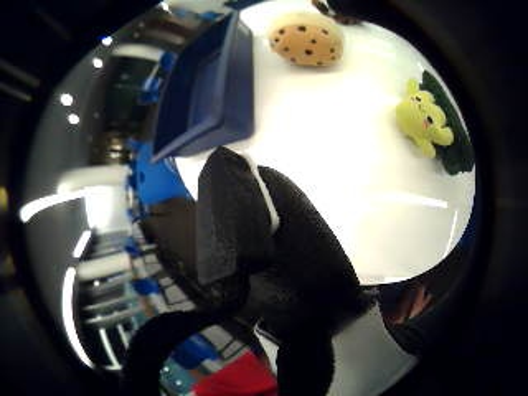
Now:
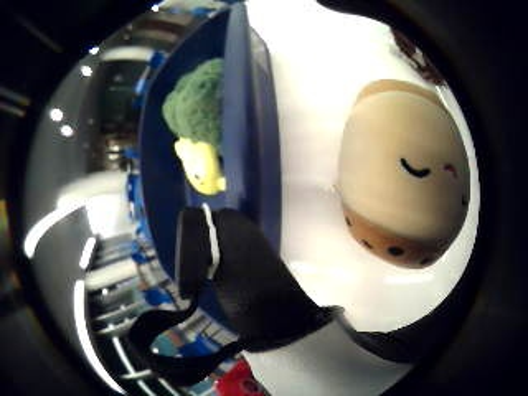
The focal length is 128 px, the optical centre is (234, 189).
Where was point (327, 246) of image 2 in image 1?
[283, 90]
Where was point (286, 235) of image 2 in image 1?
[255, 97]
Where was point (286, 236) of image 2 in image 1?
[255, 98]
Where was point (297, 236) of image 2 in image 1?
[262, 94]
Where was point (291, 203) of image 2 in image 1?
[255, 79]
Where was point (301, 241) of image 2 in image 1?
[265, 96]
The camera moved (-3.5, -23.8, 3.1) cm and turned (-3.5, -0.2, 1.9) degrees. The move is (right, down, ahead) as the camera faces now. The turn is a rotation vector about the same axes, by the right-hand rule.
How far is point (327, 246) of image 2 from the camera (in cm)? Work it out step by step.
Same point in image 1: (283, 90)
Lens distortion: too large to triangulate
Depth ≈ 12.1 cm
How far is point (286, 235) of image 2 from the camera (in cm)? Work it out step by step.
Same point in image 1: (255, 97)
Lens distortion: too large to triangulate
Depth ≈ 15.5 cm
